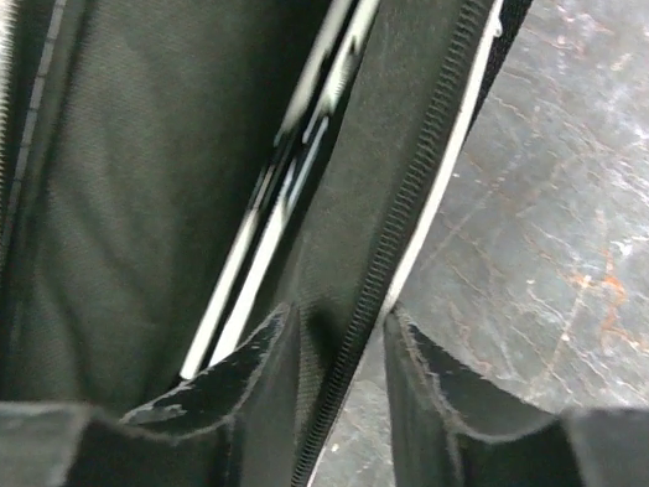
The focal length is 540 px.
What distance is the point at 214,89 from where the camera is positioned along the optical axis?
0.573 ft

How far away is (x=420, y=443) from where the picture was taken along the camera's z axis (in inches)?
2.86

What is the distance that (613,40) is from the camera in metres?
0.280

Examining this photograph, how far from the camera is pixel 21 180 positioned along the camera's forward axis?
148 mm

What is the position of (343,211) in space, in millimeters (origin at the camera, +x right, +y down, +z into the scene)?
(6, -9, 151)

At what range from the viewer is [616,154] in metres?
0.282

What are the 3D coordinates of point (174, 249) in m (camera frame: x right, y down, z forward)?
(-0.053, 0.002, 0.191)

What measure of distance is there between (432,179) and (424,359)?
4.8cm

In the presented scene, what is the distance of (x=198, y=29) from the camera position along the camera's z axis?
0.162 meters

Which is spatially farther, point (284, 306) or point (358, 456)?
point (358, 456)

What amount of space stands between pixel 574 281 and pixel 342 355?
0.195 m

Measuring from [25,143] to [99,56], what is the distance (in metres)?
0.031

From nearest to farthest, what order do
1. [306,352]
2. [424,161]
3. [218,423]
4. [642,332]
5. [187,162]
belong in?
[218,423], [424,161], [306,352], [187,162], [642,332]

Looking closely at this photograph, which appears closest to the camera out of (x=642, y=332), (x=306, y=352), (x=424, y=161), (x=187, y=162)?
(x=424, y=161)

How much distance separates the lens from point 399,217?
0.435 ft

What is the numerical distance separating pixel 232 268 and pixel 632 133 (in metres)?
0.224

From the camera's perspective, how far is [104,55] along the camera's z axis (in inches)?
5.87

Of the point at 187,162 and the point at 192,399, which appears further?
the point at 187,162

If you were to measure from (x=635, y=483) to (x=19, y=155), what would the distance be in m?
0.156

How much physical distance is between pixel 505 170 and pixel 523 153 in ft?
0.043

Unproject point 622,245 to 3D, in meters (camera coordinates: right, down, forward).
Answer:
(0.162, 0.001, 0.283)

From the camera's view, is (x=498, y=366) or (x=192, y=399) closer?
(x=192, y=399)

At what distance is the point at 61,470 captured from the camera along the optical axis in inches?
1.28
